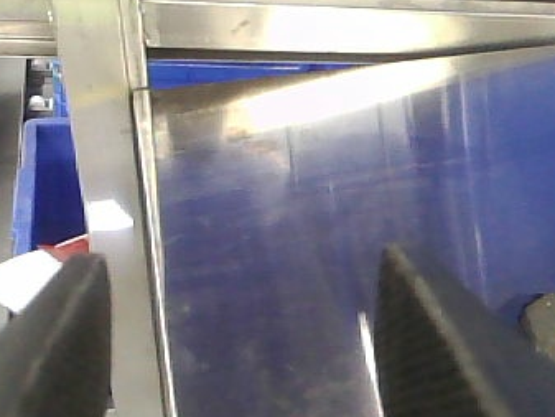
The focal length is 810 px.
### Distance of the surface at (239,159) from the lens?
That's 56.0 centimeters.

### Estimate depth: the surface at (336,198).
About 52.3 centimeters from the camera.

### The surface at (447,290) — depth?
Roughly 10.2 centimeters from the viewpoint.

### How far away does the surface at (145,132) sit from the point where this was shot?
Depth: 58.6 centimeters.

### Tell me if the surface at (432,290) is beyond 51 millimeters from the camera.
Yes

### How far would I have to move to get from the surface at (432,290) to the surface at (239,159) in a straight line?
I'd say 46.3 centimeters.

